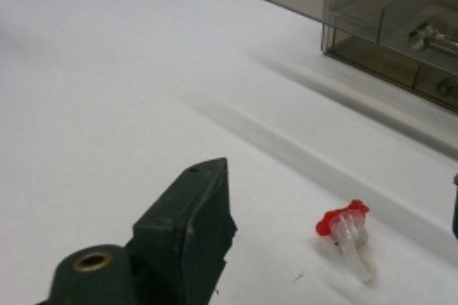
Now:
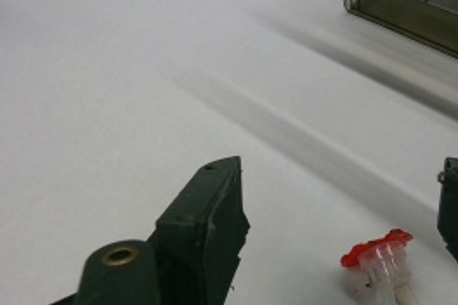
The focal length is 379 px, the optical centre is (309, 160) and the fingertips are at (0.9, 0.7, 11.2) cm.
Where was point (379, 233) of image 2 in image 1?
[344, 204]
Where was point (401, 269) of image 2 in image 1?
[360, 231]
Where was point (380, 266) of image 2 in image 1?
[344, 227]
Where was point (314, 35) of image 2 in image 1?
[297, 71]
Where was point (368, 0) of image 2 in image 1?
[341, 46]
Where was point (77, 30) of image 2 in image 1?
[98, 58]
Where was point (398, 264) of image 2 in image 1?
[357, 228]
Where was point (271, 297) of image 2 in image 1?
[262, 255]
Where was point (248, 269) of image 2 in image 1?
[244, 237]
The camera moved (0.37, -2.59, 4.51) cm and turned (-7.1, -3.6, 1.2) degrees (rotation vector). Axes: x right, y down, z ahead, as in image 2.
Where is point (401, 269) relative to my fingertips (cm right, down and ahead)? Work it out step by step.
Same point in image 1: (360, 231)
Lens distortion: small
Corrected for the turn = (360, 231) rotated by (7.1, 3.6, -1.2) degrees = (385, 182)
Disparity in y = 182 - 269 = -87 px
Pixels from centre = 182 - 160 = 22 px
Depth = (focal length * move down - pixels from centre * move ahead) / disparity = (379 * (-2.59) - 22 * 4.51) / (-87) = (-981.61 - 99.22) / (-87) = -1080.83 / (-87) = 12.4 cm
Right of the camera = (x - centre x) * depth / focal length = (401 - 309) * 12.4 / 379 = 3.0 cm
Down from the camera = (y - centre y) * depth / focal length = (269 - 160) * 12.4 / 379 = 3.6 cm
Offset = (right, down, depth) - fingertips = (3.0, 3.6, 12.4) - (0.9, 0.7, 11.2) = (2.1, 2.9, 1.2) cm
Between the fingers? no
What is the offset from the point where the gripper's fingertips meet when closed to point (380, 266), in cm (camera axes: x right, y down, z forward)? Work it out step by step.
Same point in image 1: (344, 227)
Lens distortion: small
Corrected for the turn = (344, 227) rotated by (7.1, 3.6, -1.2) degrees = (368, 179)
Disparity in y = 179 - 266 = -87 px
Pixels from centre = 179 - 160 = 19 px
Depth = (focal length * move down - pixels from centre * move ahead) / disparity = (379 * (-2.59) - 19 * 4.51) / (-87) = (-981.61 - 85.69) / (-87) = -1067.3 / (-87) = 12.3 cm
Right of the camera = (x - centre x) * depth / focal length = (380 - 309) * 12.3 / 379 = 2.3 cm
Down from the camera = (y - centre y) * depth / focal length = (266 - 160) * 12.3 / 379 = 3.4 cm
Offset = (right, down, depth) - fingertips = (2.3, 3.4, 12.3) - (0.9, 0.7, 11.2) = (1.4, 2.7, 1.1) cm
Between the fingers? no
